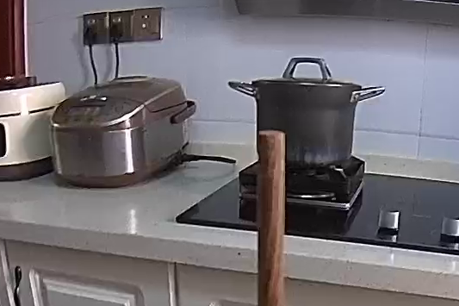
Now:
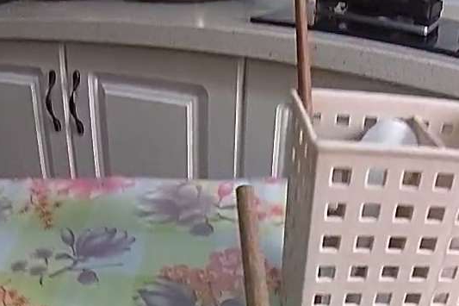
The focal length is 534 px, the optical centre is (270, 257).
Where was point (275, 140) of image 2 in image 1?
out of view
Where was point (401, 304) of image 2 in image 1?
out of view
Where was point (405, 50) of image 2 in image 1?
[325, 245]
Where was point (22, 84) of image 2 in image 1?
out of view
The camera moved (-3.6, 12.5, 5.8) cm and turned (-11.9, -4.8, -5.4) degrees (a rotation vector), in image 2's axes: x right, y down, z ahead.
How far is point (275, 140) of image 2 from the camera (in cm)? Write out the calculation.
Same point in image 1: out of view, so can't triangulate
Estimated depth ≈ 83.9 cm
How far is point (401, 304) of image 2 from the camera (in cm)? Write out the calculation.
Same point in image 1: out of view, so can't triangulate
Estimated depth ≈ 28.5 cm
